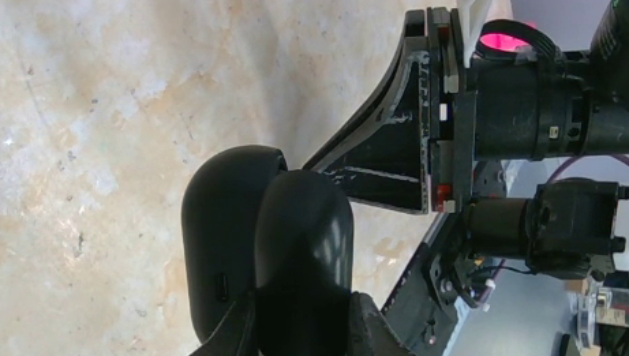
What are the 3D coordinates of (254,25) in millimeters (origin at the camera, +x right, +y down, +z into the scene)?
(-36, -91, 364)

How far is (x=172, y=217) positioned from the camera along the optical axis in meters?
0.314

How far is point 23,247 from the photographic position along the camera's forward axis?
249mm

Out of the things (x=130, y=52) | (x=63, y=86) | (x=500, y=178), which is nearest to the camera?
(x=63, y=86)

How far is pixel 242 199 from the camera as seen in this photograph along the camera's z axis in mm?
142

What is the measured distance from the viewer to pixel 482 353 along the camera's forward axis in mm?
666

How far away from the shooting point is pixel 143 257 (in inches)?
11.80

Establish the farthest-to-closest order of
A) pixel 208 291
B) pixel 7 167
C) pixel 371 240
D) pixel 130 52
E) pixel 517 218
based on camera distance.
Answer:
pixel 517 218 → pixel 371 240 → pixel 130 52 → pixel 7 167 → pixel 208 291

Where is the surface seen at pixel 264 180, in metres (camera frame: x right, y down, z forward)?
(-0.012, 0.001, 0.143)

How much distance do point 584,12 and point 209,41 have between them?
0.577 m

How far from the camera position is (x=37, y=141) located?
0.255 metres

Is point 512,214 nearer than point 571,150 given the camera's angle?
No

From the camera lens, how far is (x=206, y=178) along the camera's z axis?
14.5 centimetres

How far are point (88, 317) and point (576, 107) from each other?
26.4 cm

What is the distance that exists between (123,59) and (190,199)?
0.169 m

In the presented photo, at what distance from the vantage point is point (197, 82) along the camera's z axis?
328mm

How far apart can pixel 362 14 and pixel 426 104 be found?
0.586ft

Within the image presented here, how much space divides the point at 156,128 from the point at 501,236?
0.383 meters

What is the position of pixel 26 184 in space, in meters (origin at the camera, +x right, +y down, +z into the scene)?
(-0.123, 0.003, 0.251)

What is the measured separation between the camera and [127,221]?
0.957 ft

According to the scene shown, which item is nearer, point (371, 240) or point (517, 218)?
point (371, 240)

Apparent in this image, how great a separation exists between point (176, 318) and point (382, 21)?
291 millimetres

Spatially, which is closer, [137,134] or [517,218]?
[137,134]
